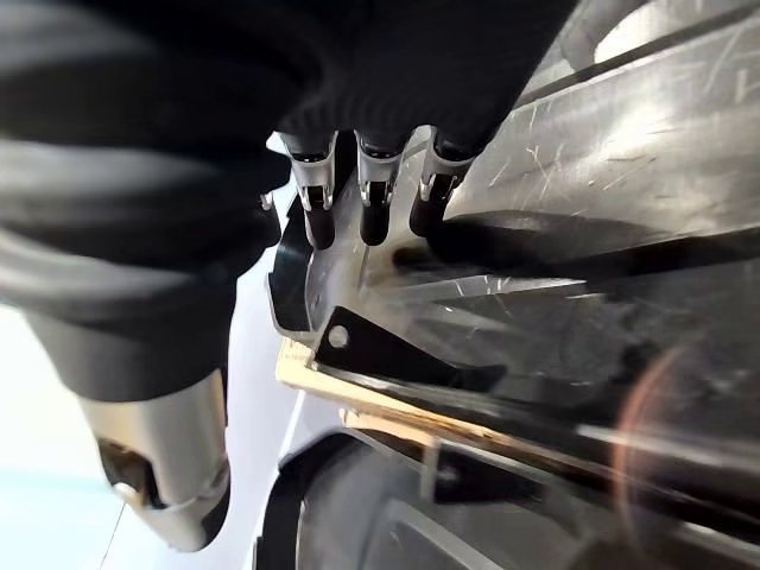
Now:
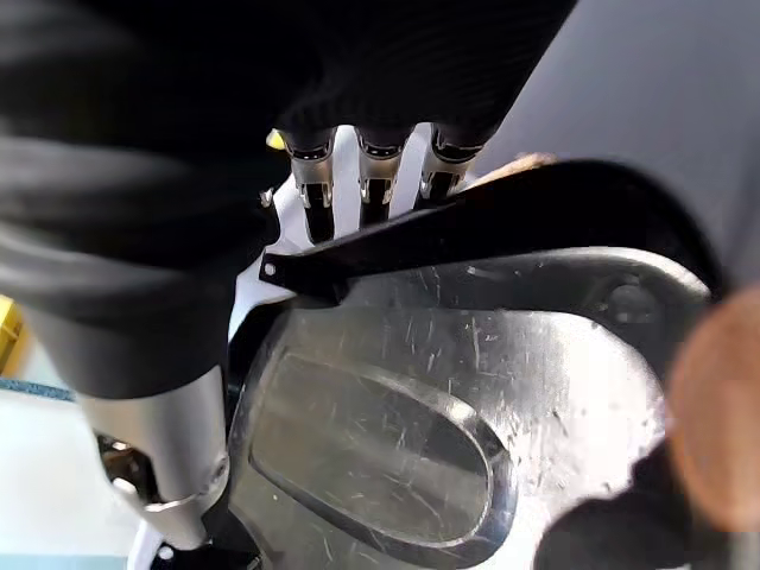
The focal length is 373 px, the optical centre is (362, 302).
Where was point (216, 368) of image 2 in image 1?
on the gripper
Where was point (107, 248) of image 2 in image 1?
on the gripper
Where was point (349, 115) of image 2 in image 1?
on the gripper
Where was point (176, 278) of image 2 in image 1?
on the gripper
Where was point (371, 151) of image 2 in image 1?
on the gripper
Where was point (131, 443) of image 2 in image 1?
on the gripper
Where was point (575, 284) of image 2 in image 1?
out of view
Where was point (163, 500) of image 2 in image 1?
on the gripper
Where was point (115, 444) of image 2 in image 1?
on the gripper
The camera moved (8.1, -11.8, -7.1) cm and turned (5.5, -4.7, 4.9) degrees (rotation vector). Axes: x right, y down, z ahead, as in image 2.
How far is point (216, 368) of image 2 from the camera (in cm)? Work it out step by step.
Match in image 1: it moves with the camera, so can't triangulate
Depth by eye ≈ 6.8 cm
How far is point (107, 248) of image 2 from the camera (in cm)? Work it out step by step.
Match in image 1: it moves with the camera, so can't triangulate
Depth by eye ≈ 4.8 cm
